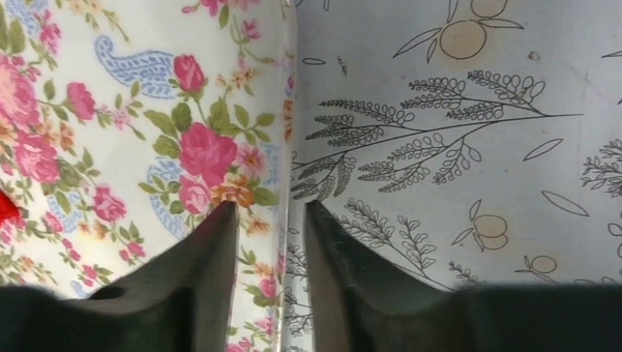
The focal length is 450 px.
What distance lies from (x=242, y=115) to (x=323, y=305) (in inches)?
3.05

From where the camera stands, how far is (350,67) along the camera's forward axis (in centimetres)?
13.6

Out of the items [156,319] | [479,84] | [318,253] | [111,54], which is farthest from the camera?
[111,54]

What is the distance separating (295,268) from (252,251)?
0.019 meters

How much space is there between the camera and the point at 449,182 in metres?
0.144

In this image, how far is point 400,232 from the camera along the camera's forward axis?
15.9 cm

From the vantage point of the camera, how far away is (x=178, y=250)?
0.098 m

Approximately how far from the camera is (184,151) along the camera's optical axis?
0.164 metres

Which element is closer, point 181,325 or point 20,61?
point 181,325

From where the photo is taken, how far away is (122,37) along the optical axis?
15.0 centimetres

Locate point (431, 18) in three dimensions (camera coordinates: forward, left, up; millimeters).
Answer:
(122, -32, 43)

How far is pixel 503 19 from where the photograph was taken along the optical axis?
11.7cm

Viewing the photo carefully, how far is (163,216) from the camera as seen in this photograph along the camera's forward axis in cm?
18.5

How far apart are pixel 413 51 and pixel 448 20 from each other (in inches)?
0.48

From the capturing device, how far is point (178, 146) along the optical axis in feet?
0.539

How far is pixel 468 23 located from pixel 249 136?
0.076m

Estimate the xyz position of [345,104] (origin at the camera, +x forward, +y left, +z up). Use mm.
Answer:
(142, -10, 23)

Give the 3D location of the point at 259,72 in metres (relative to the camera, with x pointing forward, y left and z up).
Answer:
(0.141, 0.017, 0.033)

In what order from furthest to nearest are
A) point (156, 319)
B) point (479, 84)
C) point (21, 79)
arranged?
point (21, 79), point (479, 84), point (156, 319)

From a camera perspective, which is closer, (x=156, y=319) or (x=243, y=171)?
(x=156, y=319)

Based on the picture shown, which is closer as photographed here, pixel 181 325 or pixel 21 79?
pixel 181 325

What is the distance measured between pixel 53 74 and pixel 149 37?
5.1cm

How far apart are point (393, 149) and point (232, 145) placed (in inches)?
2.18
